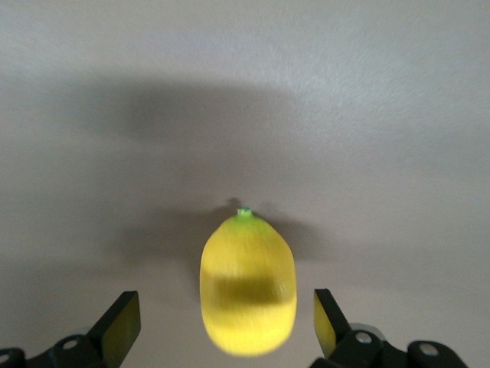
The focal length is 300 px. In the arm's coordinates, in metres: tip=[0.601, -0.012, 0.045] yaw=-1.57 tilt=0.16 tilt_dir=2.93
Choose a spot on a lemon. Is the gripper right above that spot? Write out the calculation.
Lemon: pixel (246, 285)
Going straight down, the gripper lands at: (227, 293)
Offset right in the picture ≈ 0.012 m
Offset up in the picture ≈ 0.009 m
Picture right, in the arm's axes = (cos(yaw), sin(yaw)) = (cos(-1.57), sin(-1.57)) = (0.001, -1.000)
Picture up, in the arm's axes = (-sin(yaw), cos(yaw)) = (1.000, 0.001)
Move = offset right * picture right + offset up * picture up = 0.012 * (0.001, -1.000) + 0.009 * (1.000, 0.001) = (0.009, -0.012) m
Goal = tip + move = (0.601, -0.012) + (0.009, -0.012) = (0.610, -0.024) m
Distance to move = sqrt(0.009^2 + (-0.012)^2) = 0.015 m
Lined up (within 0.02 m)? 0.015 < 0.02, so yes
